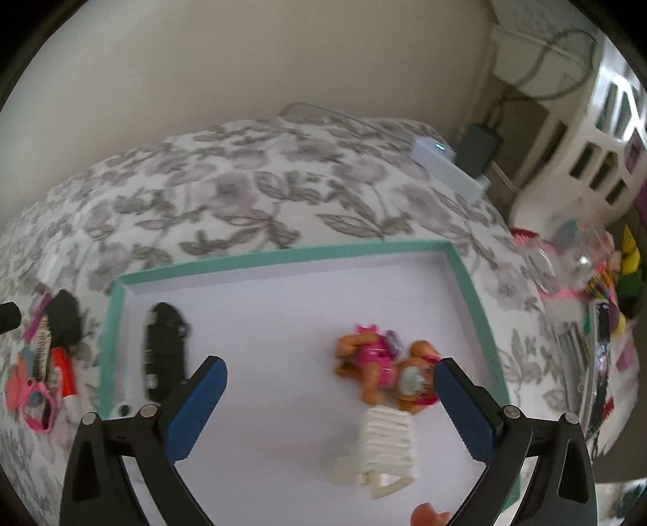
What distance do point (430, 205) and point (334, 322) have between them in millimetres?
184

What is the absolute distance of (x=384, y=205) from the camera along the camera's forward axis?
0.26m

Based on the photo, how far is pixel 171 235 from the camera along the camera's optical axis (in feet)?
0.71

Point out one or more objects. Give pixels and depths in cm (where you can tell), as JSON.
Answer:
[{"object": "black toy car", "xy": [164, 350], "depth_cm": 14.1}, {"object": "teal-rimmed white tray", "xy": [283, 255], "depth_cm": 18.2}, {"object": "white chair", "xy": [586, 134]}, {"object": "black adapter", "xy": [478, 151], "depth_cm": 23.0}]

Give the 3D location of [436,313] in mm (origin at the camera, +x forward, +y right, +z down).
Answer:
(195, 92, 24)

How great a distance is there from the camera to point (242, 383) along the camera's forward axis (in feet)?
0.52

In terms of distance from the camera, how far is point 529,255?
25.4 cm

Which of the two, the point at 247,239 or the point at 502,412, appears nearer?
the point at 502,412

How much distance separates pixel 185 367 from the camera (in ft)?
0.51

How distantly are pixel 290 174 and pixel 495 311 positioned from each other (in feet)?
0.88

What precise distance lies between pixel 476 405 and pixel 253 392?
13.9cm

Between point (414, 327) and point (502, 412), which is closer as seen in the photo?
point (502, 412)

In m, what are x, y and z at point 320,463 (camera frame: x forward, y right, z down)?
(0.135, -0.005, 0.119)

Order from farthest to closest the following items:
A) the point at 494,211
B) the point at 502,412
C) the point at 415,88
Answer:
the point at 415,88, the point at 494,211, the point at 502,412

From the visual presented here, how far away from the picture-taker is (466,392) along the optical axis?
7.5 cm

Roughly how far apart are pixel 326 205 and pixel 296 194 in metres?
0.04

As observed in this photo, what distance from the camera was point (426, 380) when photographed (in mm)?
133

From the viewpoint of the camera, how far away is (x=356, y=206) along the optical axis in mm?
250
